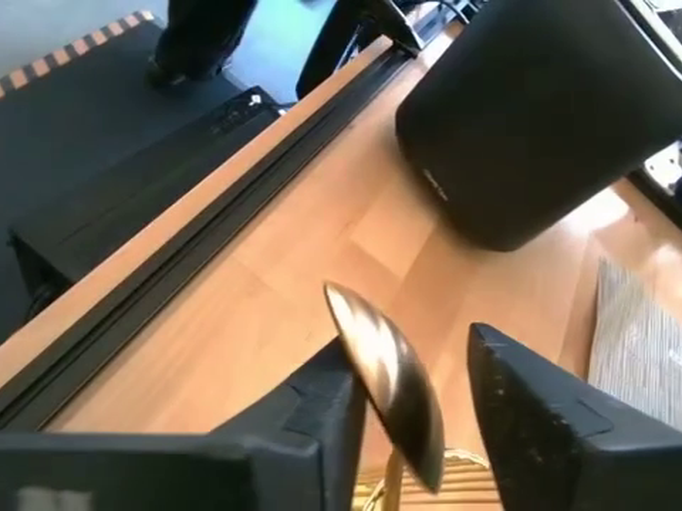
<question>depth of the gold spoon located at <384, 372>
[millimeters] Just the number.</question>
<answer>88</answer>
<question>Work out how far point <492, 224> is from the camera's viewpoint. [millimeters] Just the number.</question>
<answer>328</answer>
<question>How far away from the viewer does point <145, 322> sit? [millimeters] Just the number.</question>
<answer>234</answer>
